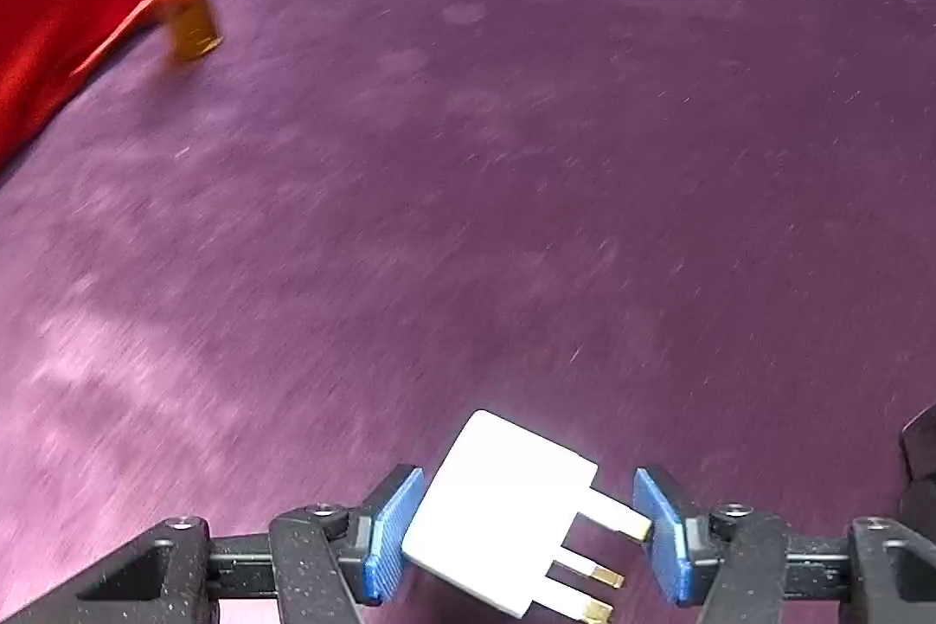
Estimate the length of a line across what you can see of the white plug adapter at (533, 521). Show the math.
Actual size: about 3.4 cm
Edges: (493, 604), (569, 449)
Size in pixels = sqrt((569 - 493)^2 + (604 - 449)^2) = 173 px
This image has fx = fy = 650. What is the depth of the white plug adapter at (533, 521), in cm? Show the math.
Distance = focal length * actual size / size in pixels = 650 * 3.4 / 173 = 12.8 cm
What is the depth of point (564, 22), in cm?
23.1
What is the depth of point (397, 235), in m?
0.20
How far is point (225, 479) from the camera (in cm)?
16.6
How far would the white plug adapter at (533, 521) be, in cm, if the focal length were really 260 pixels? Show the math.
Distance = focal length * actual size / size in pixels = 260 * 3.4 / 173 = 5.1 cm
